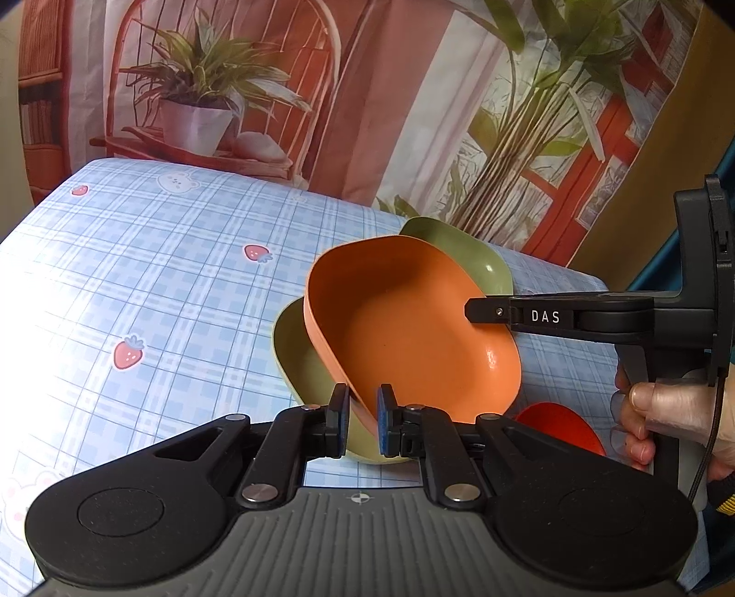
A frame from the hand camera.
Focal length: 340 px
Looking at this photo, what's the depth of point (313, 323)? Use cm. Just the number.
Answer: 17.1
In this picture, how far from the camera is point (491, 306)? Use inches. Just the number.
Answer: 8.8
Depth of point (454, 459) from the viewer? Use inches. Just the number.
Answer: 2.8
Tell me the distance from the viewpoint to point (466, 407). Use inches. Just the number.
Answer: 8.2
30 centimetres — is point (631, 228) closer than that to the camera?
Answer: No.
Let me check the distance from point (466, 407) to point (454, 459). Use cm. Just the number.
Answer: 14.8
